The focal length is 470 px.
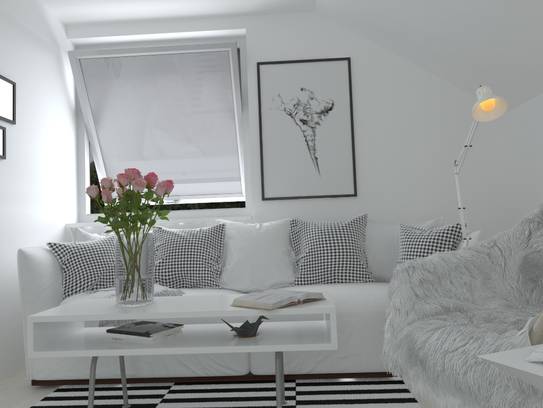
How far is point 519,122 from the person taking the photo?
11.0ft

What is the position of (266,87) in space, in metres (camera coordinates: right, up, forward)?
(-0.04, 0.90, 3.64)

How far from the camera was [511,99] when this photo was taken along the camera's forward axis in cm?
331

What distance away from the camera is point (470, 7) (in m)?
2.60

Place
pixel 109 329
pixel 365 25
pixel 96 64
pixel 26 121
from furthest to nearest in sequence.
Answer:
pixel 96 64 > pixel 365 25 > pixel 26 121 > pixel 109 329

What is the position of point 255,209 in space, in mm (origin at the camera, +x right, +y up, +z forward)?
(-124, -43, 3600)

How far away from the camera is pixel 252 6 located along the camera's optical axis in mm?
3523

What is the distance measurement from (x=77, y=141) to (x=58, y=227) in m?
0.77

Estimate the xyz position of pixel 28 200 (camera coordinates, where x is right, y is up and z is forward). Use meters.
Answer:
(-1.60, 0.03, 3.10)

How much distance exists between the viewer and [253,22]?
367 cm

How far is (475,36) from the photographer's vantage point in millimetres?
2839

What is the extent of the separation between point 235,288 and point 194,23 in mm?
2114

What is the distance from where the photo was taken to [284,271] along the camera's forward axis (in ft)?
9.77

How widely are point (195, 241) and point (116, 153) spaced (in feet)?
4.50

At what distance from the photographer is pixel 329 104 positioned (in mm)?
3604

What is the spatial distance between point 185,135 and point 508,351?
322cm

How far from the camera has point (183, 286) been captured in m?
3.06

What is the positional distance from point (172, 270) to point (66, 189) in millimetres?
1222

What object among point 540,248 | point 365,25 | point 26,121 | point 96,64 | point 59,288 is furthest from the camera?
point 96,64

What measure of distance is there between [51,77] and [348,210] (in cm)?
241

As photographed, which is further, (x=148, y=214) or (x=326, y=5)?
(x=326, y=5)

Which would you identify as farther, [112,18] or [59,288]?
[112,18]

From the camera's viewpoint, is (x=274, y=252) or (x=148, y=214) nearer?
(x=148, y=214)
